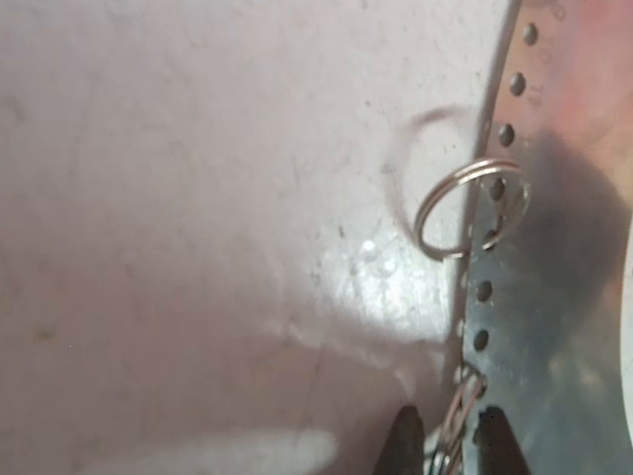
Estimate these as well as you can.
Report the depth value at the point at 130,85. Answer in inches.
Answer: 2.8
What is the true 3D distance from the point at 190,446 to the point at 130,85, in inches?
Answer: 2.0
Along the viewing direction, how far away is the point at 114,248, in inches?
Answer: 3.0
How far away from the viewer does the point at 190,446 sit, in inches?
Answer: 3.5
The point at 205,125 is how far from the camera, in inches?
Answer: 3.0
